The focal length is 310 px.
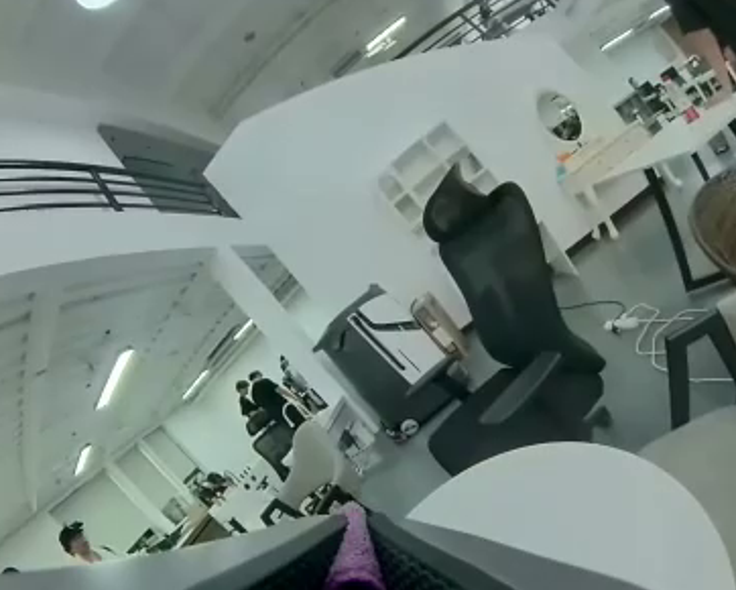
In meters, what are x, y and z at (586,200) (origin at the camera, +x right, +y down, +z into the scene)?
(2.260, -1.085, 2.923)

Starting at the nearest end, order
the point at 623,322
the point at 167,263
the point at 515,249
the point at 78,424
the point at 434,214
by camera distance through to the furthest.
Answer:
the point at 515,249 → the point at 434,214 → the point at 623,322 → the point at 167,263 → the point at 78,424

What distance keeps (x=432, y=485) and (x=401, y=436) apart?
70.4 cm

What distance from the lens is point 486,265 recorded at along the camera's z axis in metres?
1.03

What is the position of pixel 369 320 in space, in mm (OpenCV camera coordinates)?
(8, 186, 2294)

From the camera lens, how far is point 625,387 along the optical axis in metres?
1.12

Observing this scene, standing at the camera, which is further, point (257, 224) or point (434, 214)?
point (257, 224)

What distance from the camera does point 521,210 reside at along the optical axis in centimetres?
80.7

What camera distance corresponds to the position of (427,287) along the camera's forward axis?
11.102 feet

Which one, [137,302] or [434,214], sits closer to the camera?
[434,214]

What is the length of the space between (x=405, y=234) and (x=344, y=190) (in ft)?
2.75

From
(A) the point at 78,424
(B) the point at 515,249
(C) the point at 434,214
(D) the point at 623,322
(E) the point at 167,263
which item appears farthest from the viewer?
(A) the point at 78,424

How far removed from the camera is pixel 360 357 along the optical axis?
7.490 feet

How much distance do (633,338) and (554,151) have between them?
95.65 inches

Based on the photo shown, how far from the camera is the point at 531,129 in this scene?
300.2 cm

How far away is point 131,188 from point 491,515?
396.8 cm

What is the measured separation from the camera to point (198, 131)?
5136 millimetres

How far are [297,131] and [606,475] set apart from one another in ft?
13.24

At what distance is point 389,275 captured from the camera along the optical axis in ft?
11.38

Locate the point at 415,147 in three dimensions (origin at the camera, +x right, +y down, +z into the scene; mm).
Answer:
(488, -1536, 3174)

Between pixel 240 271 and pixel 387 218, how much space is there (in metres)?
1.62

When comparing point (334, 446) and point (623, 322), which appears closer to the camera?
point (334, 446)

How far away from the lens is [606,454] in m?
0.29
